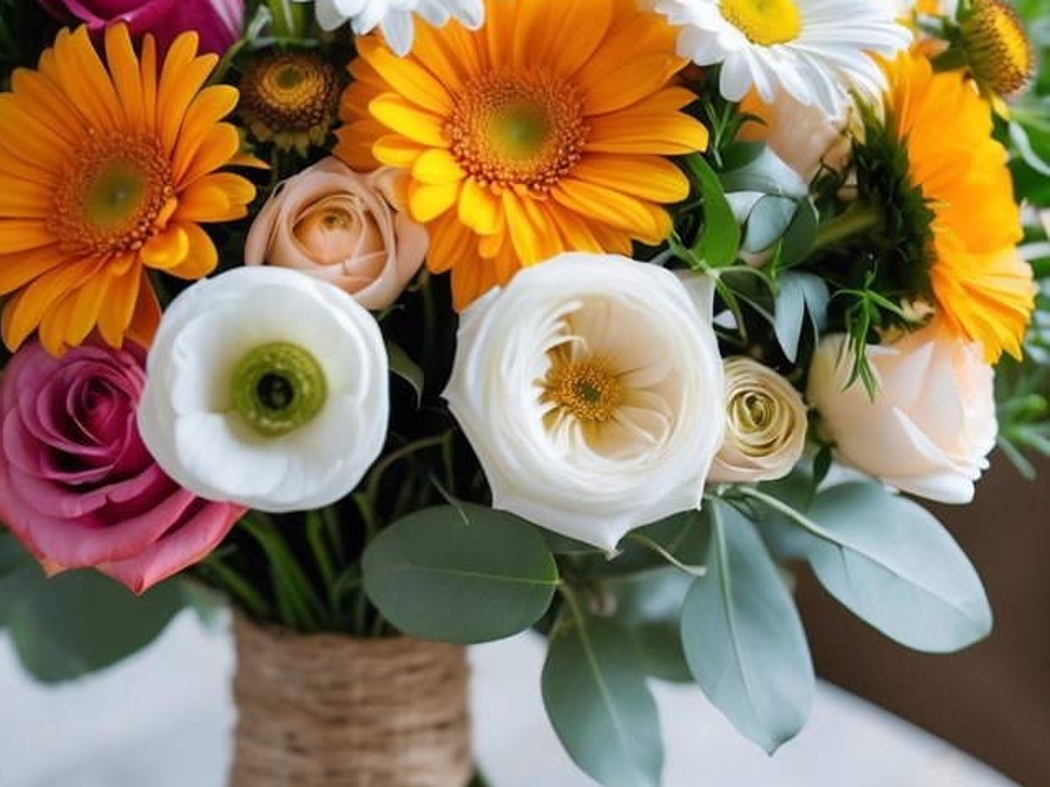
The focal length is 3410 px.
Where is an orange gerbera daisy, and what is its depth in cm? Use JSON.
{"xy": [529, 128], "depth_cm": 83.4}
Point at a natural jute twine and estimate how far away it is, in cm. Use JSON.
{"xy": [347, 725], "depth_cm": 96.5}
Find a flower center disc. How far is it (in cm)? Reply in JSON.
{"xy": [518, 128], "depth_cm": 83.3}
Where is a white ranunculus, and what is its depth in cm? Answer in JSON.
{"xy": [592, 393], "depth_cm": 83.0}
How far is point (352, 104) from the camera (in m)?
0.833
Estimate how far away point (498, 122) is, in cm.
83.2
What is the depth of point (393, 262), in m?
0.827
